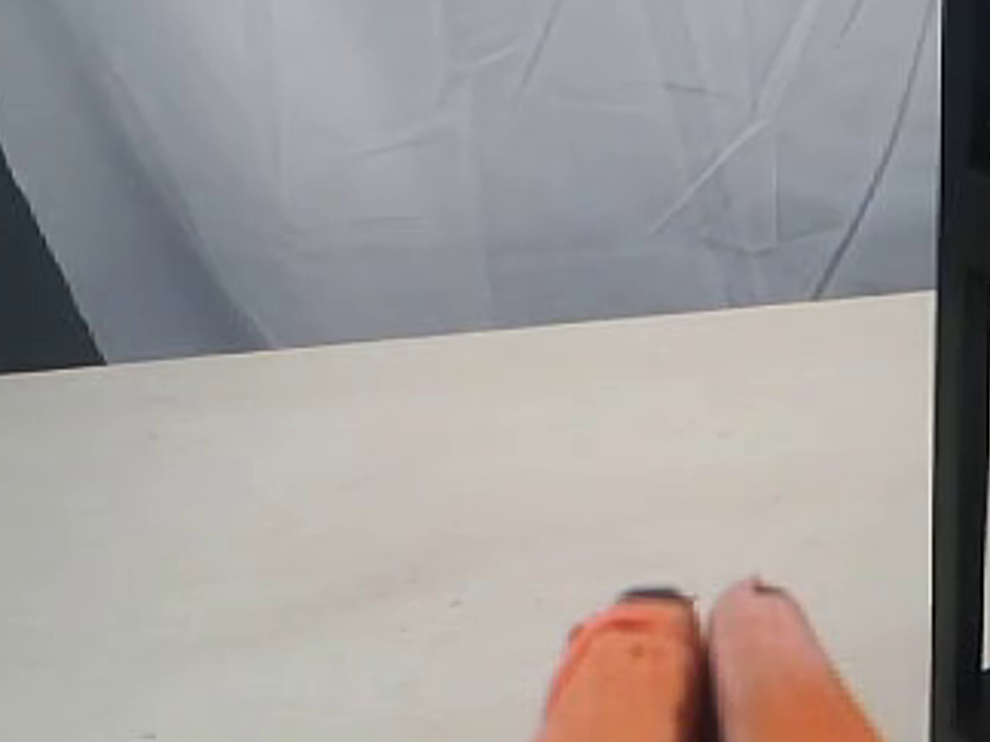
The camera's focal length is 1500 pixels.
The horizontal offset in the image from the tool tip to the rack post at (970,239) is 2.5 inches to the right.
The forward distance from the fingertips along the gripper's axis to the rack post at (970,239) is 9.0 inches.
